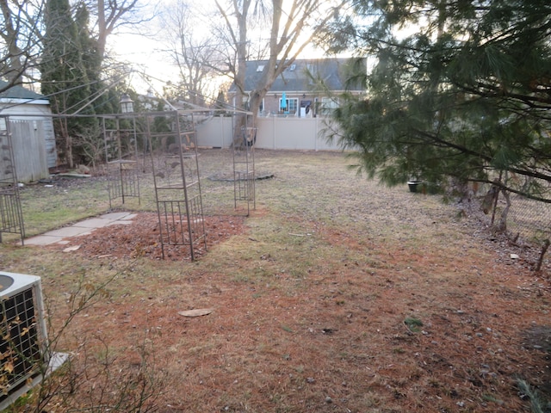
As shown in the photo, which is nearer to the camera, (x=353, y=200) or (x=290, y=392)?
(x=290, y=392)

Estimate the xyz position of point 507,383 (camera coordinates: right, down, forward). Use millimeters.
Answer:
(1500, 1144, 2447)

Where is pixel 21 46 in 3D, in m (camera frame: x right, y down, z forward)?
(-2.71, -1.70, 4.04)

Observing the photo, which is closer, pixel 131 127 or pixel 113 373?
pixel 113 373

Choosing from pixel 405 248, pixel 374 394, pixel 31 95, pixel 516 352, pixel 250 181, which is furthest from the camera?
pixel 31 95

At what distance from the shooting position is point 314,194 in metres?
8.75

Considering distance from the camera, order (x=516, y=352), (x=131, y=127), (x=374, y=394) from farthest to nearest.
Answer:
(x=131, y=127) > (x=516, y=352) > (x=374, y=394)

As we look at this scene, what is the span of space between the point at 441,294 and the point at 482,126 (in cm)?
186

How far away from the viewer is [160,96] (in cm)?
454

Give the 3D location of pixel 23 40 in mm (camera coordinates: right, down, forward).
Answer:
(-2543, -1673, 3822)

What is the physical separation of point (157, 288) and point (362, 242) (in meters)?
2.91

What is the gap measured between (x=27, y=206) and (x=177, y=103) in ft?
14.2

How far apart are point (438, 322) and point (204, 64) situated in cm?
1768

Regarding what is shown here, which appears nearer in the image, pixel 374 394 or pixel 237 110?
pixel 374 394

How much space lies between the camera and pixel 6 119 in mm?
5035

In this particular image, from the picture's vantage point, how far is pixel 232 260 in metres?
4.66

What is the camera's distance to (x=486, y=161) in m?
2.80

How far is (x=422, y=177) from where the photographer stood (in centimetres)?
309

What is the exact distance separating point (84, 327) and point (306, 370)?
1.86m

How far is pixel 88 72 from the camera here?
38.9 feet

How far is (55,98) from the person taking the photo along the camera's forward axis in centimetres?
1148

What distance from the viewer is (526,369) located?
8.48 feet

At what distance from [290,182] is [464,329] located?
7.47 m
